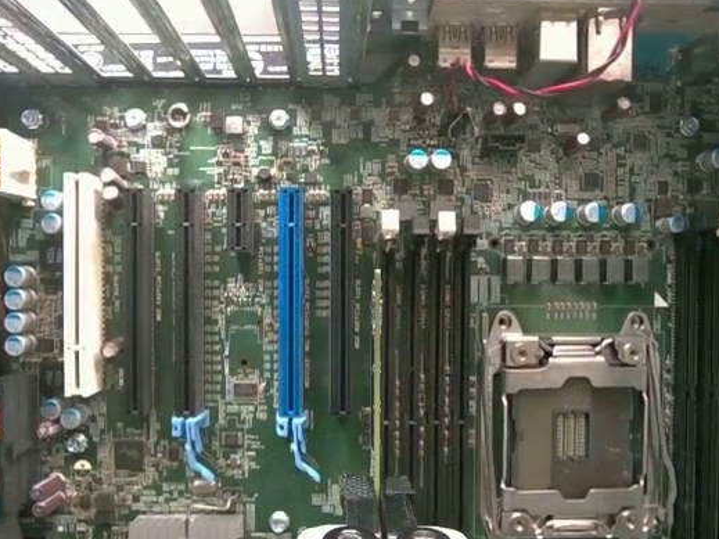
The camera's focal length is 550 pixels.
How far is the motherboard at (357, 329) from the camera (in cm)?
22.4
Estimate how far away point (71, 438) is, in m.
0.220
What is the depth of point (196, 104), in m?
0.223
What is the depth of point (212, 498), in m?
0.224
